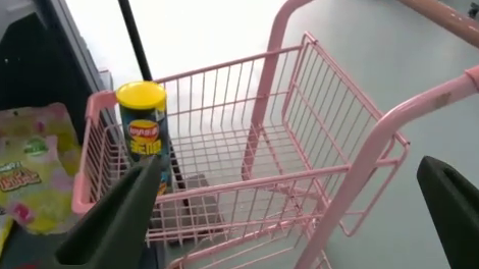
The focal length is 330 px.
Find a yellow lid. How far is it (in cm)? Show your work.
Position in the image: (139, 94)
Edges: (116, 95), (165, 95)
Size in pixels = 165 − 116 = 49 px
Actual size ≈ 6.6 cm
Depth = focal length × actual size / size in pixels = 330 × 6.6 / 49 = 44.4 cm
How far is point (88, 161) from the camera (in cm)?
53.3
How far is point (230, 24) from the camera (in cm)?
256.2
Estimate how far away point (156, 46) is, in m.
2.349
